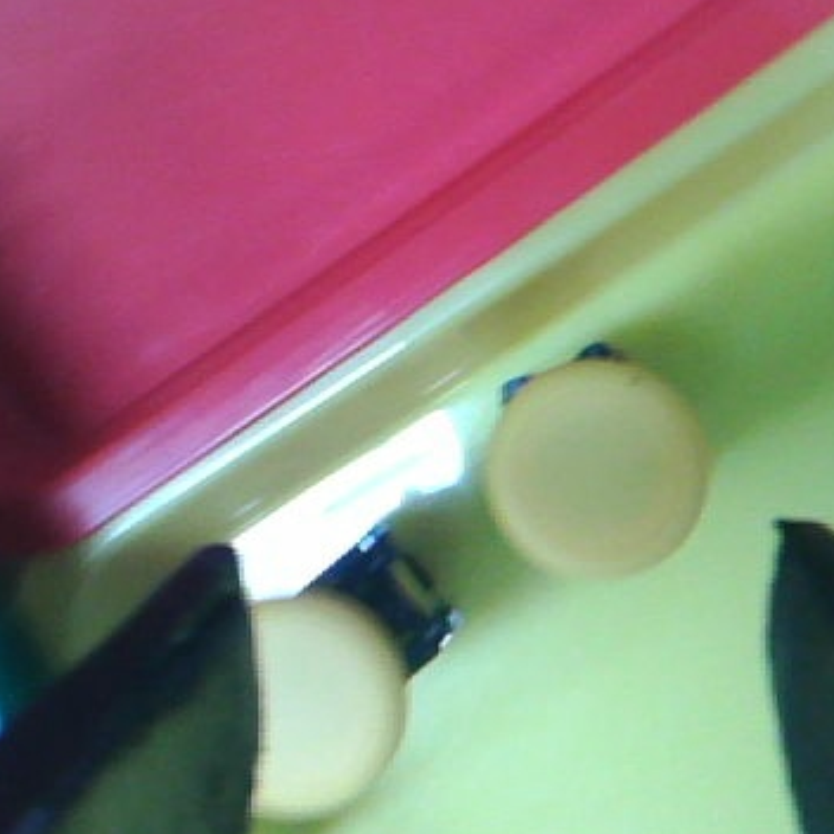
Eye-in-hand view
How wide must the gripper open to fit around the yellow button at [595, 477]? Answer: about 3.9cm
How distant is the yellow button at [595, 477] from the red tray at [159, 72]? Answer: about 16.0cm
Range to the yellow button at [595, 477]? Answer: about 20.2cm
